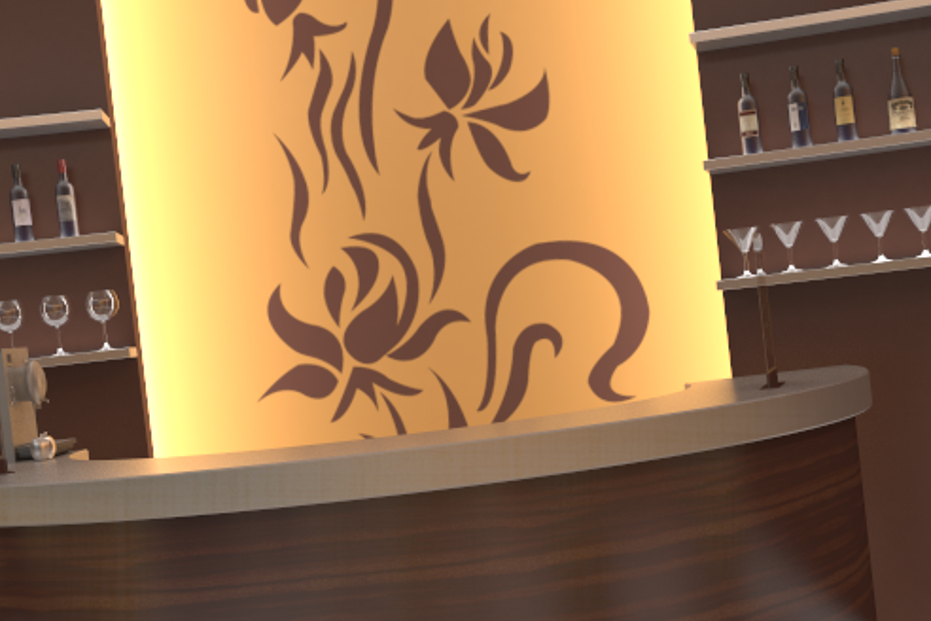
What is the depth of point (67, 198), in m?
6.147
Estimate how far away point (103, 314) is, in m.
6.136
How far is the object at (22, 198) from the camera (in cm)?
616.7
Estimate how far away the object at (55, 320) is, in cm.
618.9
